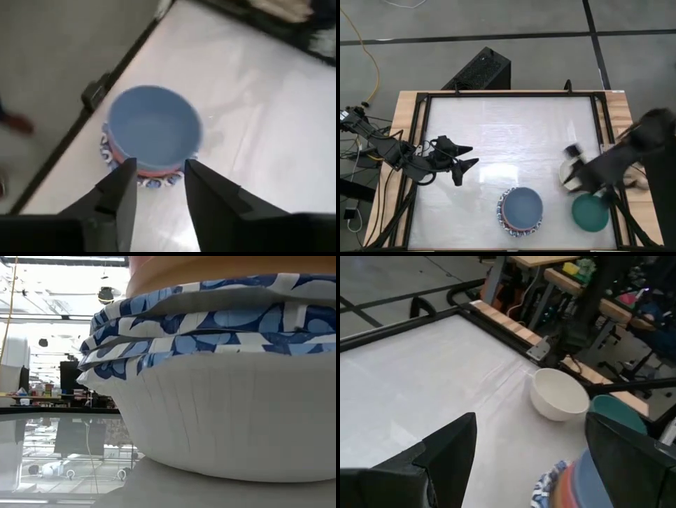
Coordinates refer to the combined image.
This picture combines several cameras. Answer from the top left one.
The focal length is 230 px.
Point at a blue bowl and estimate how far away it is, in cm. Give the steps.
Pixel: (155, 128)
Endpoints: (112, 104), (193, 155)
Size in pixels = √((193 - 112)² + (155 - 104)²) = 96 px
True size ≈ 14.8 cm
Depth = focal length × true size / size in pixels = 230 × 14.8 / 96 = 35.5 cm
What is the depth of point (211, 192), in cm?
7.1
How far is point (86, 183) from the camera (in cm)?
46.6
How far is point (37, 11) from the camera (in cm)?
164.1
